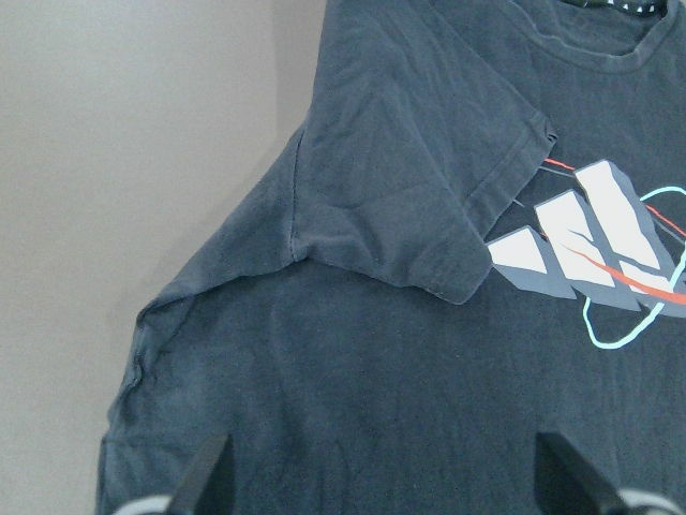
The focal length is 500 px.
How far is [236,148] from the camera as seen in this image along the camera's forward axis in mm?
286

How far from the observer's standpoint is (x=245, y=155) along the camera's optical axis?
28.6cm

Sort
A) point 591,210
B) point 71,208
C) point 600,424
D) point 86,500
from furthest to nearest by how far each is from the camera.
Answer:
point 591,210
point 600,424
point 71,208
point 86,500

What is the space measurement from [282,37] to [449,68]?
11.1 cm

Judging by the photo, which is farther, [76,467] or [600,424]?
[600,424]

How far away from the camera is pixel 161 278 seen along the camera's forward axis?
24.2cm

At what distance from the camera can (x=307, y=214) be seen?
0.838 feet

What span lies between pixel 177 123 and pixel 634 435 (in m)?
0.313

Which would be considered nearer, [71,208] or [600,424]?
[71,208]

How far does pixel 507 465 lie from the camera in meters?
0.253

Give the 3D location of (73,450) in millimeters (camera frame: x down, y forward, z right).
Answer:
(76, 200, -109)

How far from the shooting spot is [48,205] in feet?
0.788

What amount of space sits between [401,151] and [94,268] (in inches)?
6.43

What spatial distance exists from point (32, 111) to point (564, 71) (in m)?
0.335

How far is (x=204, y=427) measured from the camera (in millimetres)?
217

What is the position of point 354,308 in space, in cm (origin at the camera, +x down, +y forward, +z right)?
(2.5, 25.7, 0.6)

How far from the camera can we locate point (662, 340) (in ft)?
1.012

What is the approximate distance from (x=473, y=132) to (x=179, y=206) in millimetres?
178

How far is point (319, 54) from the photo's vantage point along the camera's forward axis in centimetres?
27.7

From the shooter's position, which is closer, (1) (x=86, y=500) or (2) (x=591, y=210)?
(1) (x=86, y=500)

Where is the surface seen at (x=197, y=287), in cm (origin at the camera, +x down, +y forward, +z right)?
(1.2, 23.1, -6.8)

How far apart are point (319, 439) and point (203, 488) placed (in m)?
0.128

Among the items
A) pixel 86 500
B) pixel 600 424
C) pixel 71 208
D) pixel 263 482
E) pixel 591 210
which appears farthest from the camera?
pixel 591 210
